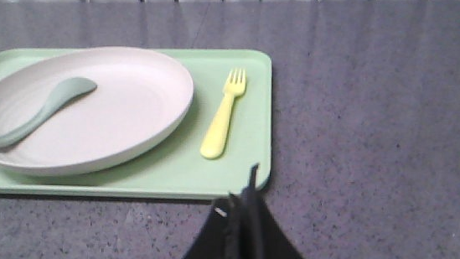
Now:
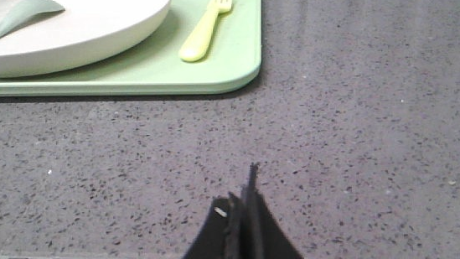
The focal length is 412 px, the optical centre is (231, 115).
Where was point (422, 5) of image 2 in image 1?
[415, 93]
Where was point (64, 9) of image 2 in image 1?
[96, 86]
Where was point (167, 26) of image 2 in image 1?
[188, 109]
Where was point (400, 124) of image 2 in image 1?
[385, 244]
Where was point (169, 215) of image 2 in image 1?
out of view
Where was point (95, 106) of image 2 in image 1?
[130, 207]
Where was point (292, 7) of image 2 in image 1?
[298, 88]
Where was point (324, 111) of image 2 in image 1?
[323, 224]
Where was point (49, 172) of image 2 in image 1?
out of view
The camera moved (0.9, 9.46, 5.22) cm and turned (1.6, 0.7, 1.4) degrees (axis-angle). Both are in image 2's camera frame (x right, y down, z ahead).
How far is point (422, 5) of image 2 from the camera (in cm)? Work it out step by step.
Match in image 1: (415, 93)
Lens distortion: small
Corrected for the turn = (415, 93) rotated by (-1.6, -0.7, -1.4) degrees = (408, 100)
Parallax in y = 100 - 5 = 95 px
Pixels from centre = 100 - 115 = -15 px
Depth = (focal length * move down - pixels from centre * move ahead) / parallax = (412 * 9.46 - (-15) * 5.22) / 95 = (3897.52 - (-78.3)) / 95 = 3975.82 / 95 = 41.9 cm
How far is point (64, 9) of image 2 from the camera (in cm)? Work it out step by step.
Match in image 1: (96, 86)
Lens distortion: small
Corrected for the turn = (96, 86) rotated by (-1.6, -0.7, -1.4) degrees = (90, 101)
Parallax in y = 101 - 9 = 92 px
Pixels from centre = 101 - 115 = -14 px
Depth = (focal length * move down - pixels from centre * move ahead) / parallax = (412 * 9.46 - (-14) * 5.22) / 92 = (3897.52 - (-73.08)) / 92 = 3970.6 / 92 = 43.2 cm
